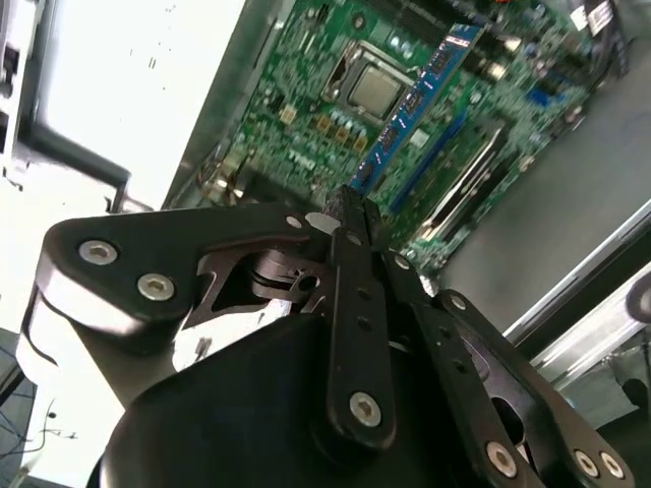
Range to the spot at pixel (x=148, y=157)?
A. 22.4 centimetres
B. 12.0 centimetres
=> A. 22.4 centimetres
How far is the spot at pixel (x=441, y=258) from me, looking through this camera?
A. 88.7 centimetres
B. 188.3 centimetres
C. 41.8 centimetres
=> C. 41.8 centimetres
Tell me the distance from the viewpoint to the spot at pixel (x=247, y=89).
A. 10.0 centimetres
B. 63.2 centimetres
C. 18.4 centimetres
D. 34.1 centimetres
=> D. 34.1 centimetres
